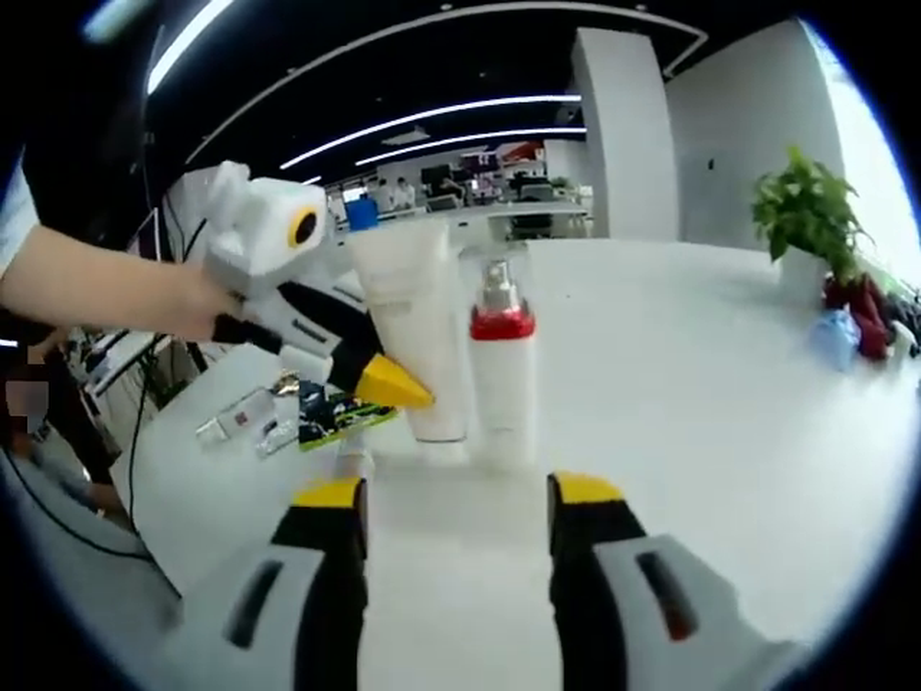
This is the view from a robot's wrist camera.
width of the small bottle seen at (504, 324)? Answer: The width across the small bottle seen at (504, 324) works out to 3.8 cm.
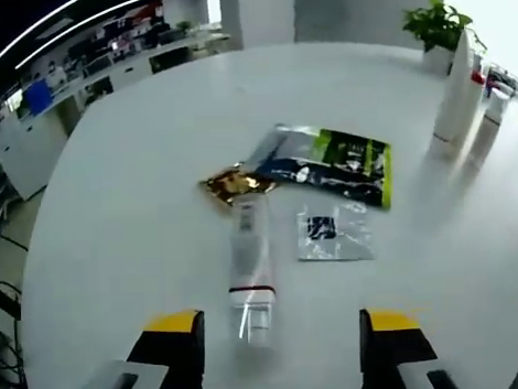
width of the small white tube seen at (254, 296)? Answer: The width across the small white tube seen at (254, 296) works out to 2.4 cm.
